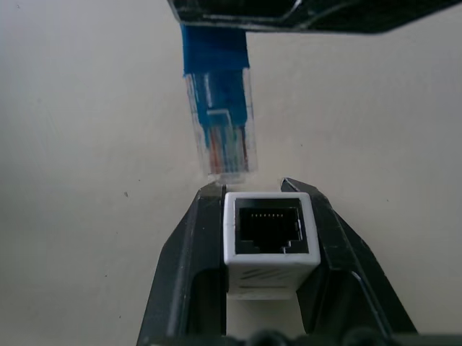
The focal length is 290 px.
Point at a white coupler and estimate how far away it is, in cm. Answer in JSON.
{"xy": [271, 238], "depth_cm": 7.1}
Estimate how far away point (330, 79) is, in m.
0.130
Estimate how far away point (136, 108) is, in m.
0.121
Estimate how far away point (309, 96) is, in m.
0.127
